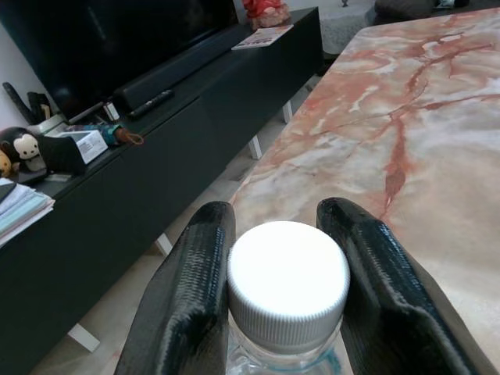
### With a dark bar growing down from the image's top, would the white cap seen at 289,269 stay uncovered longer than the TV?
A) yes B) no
A

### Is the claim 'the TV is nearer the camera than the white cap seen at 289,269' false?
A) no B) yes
B

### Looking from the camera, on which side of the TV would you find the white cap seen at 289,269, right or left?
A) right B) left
A

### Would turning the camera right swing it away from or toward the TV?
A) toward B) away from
B

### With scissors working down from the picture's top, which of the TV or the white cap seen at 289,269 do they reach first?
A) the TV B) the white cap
A

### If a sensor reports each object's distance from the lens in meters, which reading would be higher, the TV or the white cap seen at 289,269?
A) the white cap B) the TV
B

